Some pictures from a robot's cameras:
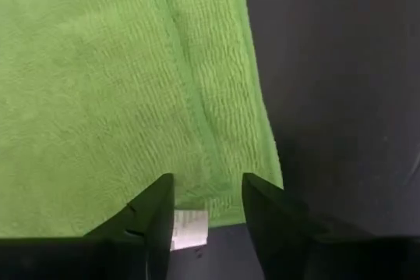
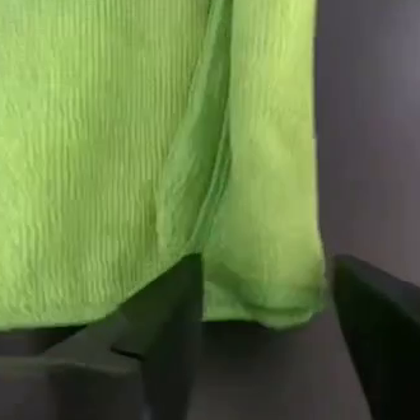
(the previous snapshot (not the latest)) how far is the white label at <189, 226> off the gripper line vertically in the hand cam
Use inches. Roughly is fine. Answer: Looks like 1 inch down.
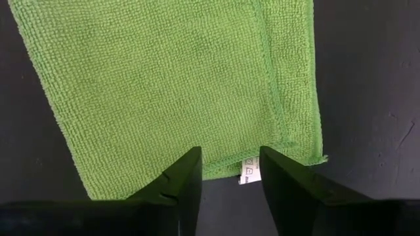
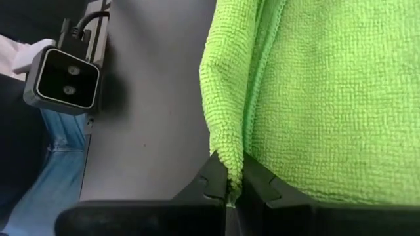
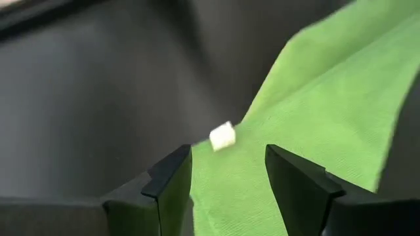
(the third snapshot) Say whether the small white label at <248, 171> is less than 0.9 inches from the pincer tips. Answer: no
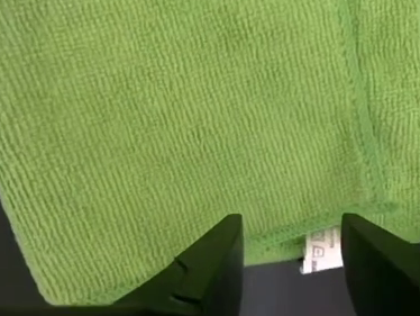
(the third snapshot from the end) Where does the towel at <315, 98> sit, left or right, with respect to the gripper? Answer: Pretty sure it's right.
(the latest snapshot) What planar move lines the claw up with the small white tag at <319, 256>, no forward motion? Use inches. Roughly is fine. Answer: Slide 1 inch to the right and 1 inch down.
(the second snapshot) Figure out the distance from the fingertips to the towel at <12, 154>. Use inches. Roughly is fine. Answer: The fingertips are 3 inches from the towel at <12, 154>.
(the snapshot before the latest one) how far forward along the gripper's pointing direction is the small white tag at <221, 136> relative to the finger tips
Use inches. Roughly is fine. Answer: 4 inches more.
